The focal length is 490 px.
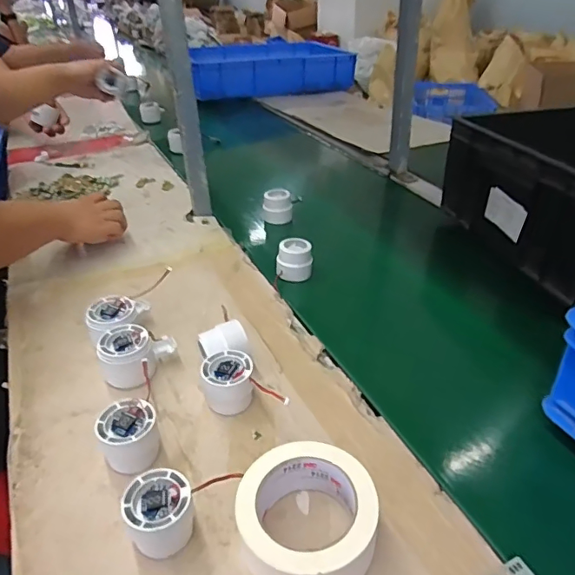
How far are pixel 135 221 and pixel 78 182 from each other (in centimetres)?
21.2

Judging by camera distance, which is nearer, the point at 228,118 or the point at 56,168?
the point at 56,168

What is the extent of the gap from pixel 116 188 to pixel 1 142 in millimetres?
498

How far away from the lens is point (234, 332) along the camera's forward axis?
1.822 ft

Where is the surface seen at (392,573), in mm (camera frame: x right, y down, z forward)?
(81, 222, 380)

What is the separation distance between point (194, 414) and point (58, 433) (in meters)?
0.14

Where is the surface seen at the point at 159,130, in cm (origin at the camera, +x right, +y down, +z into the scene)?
(-38.9, -47.6, 149.2)

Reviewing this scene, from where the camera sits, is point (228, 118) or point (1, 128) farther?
point (228, 118)

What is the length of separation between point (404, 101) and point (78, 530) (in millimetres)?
881

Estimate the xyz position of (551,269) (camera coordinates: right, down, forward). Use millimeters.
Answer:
(352, -24, 656)

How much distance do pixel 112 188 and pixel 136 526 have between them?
2.572ft

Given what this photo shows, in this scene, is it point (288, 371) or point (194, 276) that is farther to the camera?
point (194, 276)

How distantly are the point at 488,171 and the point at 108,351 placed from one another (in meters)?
0.60

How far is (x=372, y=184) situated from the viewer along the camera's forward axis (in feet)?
3.73

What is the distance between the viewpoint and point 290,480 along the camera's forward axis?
1.411ft

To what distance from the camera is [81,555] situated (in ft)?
1.30

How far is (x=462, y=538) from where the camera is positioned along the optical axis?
1.288 feet

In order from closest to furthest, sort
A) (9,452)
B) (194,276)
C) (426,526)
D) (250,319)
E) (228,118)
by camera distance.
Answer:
(426,526)
(9,452)
(250,319)
(194,276)
(228,118)

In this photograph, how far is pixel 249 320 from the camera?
2.094 ft

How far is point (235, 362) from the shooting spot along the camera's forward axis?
0.52 m

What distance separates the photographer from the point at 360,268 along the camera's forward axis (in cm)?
120.0

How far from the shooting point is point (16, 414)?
1.700 feet

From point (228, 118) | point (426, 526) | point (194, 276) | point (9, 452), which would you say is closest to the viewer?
point (426, 526)
